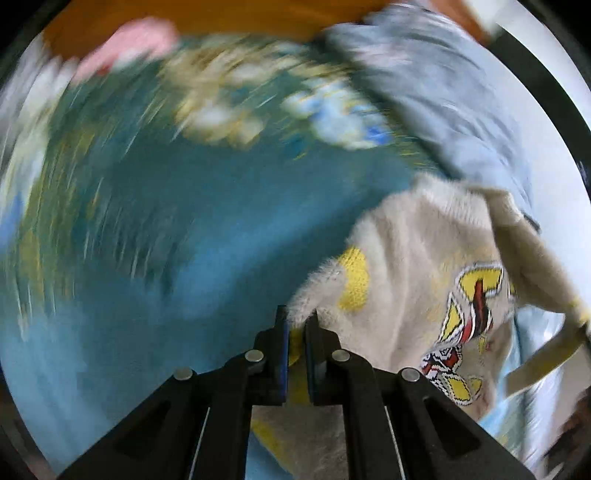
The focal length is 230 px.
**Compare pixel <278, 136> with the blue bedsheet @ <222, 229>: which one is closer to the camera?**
The blue bedsheet @ <222, 229>.

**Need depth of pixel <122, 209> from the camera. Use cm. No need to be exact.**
Around 15 cm.

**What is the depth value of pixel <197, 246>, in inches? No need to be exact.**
Around 6 in.

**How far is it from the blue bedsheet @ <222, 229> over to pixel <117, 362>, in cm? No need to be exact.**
Around 13 cm.

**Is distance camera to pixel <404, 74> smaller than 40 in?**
Yes.

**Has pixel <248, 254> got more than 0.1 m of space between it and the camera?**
Yes.

